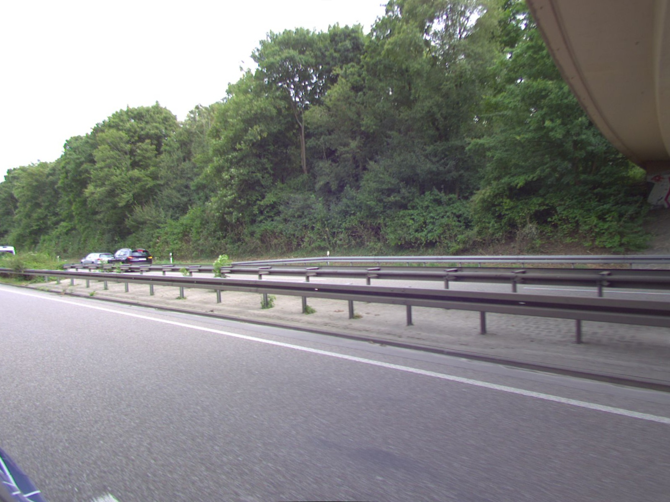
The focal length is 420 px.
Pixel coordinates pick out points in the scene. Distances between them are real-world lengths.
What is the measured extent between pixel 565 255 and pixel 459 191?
8.80 metres

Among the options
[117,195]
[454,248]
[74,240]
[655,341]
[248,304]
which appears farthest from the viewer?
[74,240]

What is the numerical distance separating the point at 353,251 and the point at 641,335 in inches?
972

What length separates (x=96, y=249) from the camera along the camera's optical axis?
59.6m

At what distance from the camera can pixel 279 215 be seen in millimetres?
36090

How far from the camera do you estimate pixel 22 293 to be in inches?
719

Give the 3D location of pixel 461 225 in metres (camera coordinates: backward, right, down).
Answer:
(-25.38, 7.66, -1.48)

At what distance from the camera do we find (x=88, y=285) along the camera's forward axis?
59.3ft

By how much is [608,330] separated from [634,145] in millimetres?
17531

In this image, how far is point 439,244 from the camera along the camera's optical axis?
83.2ft

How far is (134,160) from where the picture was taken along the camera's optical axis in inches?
2134

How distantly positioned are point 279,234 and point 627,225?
24.0 m

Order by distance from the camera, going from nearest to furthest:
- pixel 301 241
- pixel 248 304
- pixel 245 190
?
pixel 248 304, pixel 301 241, pixel 245 190

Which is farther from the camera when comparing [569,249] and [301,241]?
[301,241]

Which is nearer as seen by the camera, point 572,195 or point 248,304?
point 248,304

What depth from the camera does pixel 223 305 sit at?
11106 millimetres

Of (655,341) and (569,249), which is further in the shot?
(569,249)

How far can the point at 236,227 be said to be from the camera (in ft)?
134

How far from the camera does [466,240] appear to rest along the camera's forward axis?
79.4 ft

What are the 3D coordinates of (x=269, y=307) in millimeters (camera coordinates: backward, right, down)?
(-9970, -1563, 1310)

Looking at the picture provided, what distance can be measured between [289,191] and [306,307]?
3123cm

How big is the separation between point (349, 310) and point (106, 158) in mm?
52962

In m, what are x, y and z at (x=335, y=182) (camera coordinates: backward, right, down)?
(-33.47, 0.02, -5.33)
